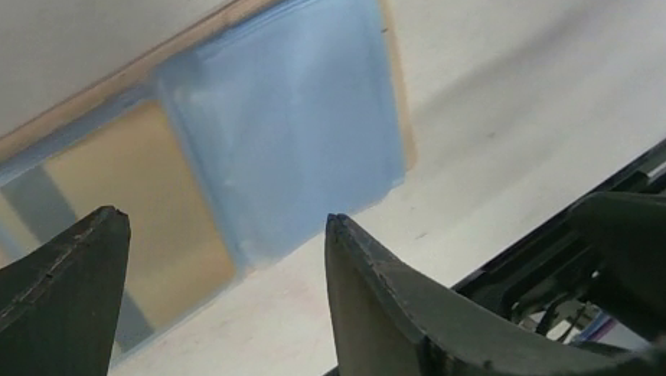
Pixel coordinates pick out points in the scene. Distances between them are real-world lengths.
### Measure pixel (596, 33) to pixel (565, 304), straight line. A rough figure will do. Write numbers in words.
Twenty centimetres

### Pixel (596, 33) is how far from the camera? A rough figure will do. Write numbers in words.
Thirty-two centimetres

### Between pixel (565, 304) and pixel (336, 284), which is at greater depth?
Pixel (565, 304)

